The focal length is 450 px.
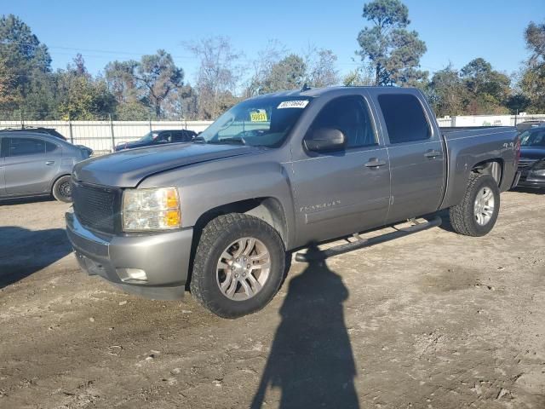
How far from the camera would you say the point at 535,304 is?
4086mm

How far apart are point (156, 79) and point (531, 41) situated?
5103 centimetres

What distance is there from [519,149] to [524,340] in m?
4.36

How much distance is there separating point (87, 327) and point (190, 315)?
33.9 inches

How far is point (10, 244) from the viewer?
6434 mm

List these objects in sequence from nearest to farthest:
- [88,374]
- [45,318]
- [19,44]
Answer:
[88,374] < [45,318] < [19,44]

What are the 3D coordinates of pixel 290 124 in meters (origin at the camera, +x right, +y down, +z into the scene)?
(0.18, -0.77, 4.37)

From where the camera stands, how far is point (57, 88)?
50594 mm

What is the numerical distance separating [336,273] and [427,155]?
5.77 ft

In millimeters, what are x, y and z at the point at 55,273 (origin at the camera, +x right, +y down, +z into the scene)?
(-2476, 793, 5141)

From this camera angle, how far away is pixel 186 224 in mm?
3506

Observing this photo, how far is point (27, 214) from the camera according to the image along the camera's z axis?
8.66m

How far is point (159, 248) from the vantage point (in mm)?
3395

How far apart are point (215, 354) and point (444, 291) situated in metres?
2.39

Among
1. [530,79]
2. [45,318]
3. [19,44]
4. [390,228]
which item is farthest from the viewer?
[19,44]

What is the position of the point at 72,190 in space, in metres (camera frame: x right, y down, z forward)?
(-1.93, -0.14, 4.34)

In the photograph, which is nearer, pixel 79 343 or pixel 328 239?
pixel 79 343

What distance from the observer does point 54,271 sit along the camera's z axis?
5227 millimetres

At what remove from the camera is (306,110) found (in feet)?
14.5

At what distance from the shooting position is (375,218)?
4.89m

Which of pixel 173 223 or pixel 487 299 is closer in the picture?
pixel 173 223

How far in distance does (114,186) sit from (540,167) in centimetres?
930
